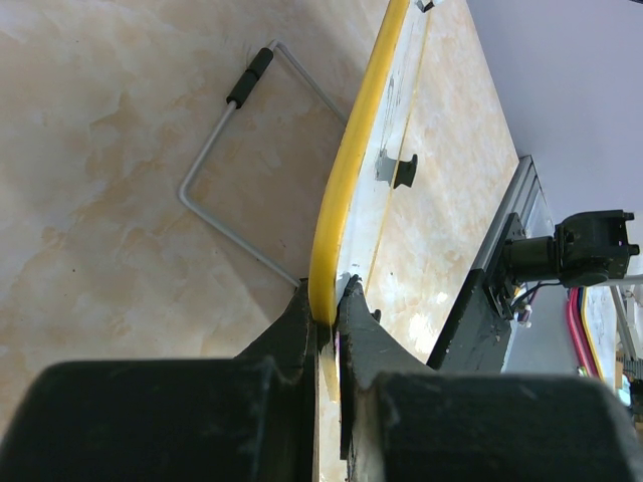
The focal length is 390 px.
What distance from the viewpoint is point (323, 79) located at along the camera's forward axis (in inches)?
12.67

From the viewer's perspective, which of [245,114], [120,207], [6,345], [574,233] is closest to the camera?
[6,345]

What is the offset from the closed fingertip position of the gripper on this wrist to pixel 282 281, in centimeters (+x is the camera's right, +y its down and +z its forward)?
(-3.0, 0.7, 11.0)

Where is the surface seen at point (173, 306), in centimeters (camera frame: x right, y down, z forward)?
(-7.9, 3.4, 20.2)

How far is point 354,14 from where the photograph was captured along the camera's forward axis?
37.4 cm

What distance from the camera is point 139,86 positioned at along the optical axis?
0.205 m

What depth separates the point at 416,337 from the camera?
1.241ft

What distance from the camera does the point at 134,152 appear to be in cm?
19.8

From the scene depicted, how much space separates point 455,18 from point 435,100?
199 millimetres

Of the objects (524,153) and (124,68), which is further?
(524,153)

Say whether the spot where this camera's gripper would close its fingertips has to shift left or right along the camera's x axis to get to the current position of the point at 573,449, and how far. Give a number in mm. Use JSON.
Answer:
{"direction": "right", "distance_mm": 19}

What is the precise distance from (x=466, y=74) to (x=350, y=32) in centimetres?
29.7

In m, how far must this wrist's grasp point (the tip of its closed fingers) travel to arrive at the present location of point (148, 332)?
0.101

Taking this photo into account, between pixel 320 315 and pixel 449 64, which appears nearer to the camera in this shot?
pixel 320 315

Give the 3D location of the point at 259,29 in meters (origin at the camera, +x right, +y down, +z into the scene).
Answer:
(-0.047, -0.150, 0.276)

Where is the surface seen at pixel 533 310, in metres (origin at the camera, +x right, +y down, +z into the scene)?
(0.351, 0.117, 0.659)

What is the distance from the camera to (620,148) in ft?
2.265

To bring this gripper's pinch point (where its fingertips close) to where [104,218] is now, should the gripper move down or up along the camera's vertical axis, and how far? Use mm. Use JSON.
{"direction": "up", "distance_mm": 30}

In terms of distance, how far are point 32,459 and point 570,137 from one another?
0.865m

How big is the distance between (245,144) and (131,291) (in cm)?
11.6

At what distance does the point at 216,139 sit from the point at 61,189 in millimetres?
91

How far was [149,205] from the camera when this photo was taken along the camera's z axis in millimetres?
200

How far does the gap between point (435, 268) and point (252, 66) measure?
10.93 inches

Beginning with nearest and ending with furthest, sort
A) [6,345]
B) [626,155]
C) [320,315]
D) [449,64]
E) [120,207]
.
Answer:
1. [320,315]
2. [6,345]
3. [120,207]
4. [449,64]
5. [626,155]

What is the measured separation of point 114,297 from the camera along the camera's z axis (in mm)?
182

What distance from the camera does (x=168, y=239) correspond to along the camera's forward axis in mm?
205

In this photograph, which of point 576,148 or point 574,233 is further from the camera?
point 576,148
